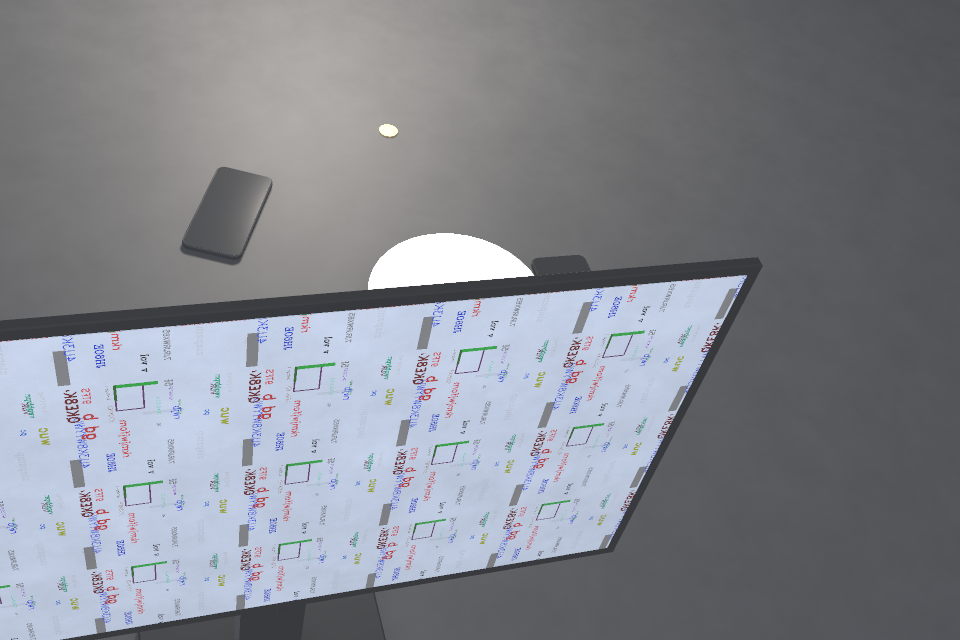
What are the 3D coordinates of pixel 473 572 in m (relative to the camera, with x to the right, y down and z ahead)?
(-0.006, 0.219, 0.976)

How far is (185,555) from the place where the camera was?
824 mm

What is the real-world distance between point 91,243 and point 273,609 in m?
0.594

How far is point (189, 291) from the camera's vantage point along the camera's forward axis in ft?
4.287

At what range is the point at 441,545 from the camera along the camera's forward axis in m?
0.921

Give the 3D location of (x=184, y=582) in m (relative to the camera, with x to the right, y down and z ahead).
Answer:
(-0.224, 0.199, 0.853)

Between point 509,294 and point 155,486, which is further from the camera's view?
point 155,486

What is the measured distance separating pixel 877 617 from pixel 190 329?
2.794 ft

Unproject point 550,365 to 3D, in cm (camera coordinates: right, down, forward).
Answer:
(4.8, 3.1, 76.6)

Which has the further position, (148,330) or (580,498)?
(580,498)

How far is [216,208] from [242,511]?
0.671 m

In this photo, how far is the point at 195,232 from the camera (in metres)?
1.359

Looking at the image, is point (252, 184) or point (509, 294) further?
point (252, 184)

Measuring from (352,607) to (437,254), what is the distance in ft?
1.616

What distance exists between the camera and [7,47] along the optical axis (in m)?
1.535

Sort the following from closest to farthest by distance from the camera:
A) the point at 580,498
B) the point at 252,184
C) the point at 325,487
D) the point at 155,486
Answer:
the point at 155,486
the point at 325,487
the point at 580,498
the point at 252,184

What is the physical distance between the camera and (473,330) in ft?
2.339

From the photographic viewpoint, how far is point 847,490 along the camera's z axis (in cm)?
128.7

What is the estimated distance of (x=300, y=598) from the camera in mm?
924

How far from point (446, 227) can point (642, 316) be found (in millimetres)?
729

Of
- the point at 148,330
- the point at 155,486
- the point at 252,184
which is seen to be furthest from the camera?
the point at 252,184

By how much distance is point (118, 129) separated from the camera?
57.74 inches

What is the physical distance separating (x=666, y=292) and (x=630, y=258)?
2.451 ft
